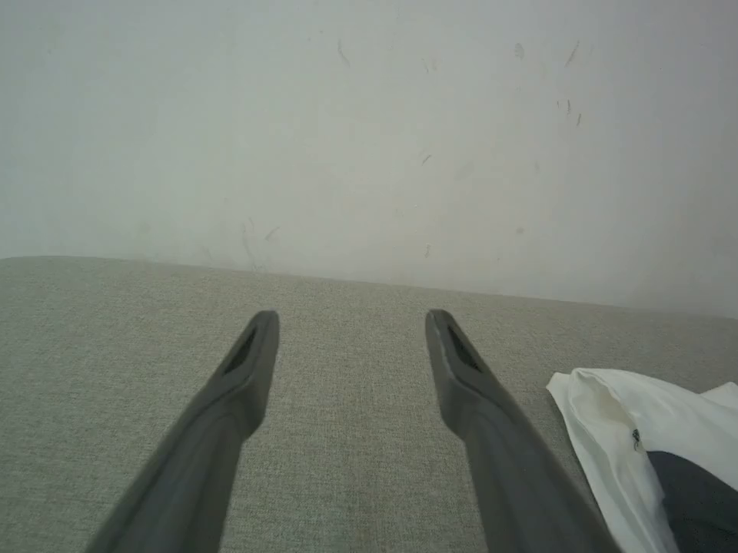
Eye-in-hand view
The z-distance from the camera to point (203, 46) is 44 cm.
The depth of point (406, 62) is 45 cm.
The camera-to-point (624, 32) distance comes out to 43 cm.
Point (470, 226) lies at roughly 54 cm from the camera.
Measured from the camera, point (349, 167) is 51 cm away.
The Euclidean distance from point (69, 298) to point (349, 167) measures 34 cm.
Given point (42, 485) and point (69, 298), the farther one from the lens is point (69, 298).
